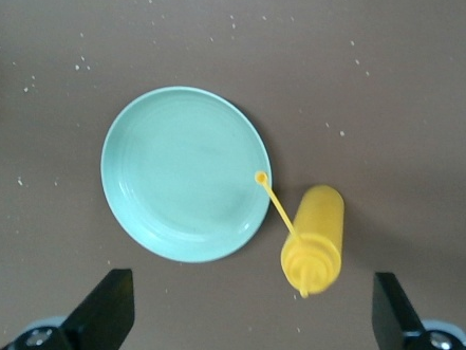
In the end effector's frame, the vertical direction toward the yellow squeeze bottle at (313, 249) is down.
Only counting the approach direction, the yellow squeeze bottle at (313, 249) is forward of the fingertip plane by 5.5 in.
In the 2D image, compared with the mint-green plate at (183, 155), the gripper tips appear lower.
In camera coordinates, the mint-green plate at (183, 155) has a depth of 18.4 in.
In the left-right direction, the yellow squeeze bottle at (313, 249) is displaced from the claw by 1.4 in to the right.
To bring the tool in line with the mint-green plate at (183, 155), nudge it left.
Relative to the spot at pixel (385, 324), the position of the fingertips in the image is higher.
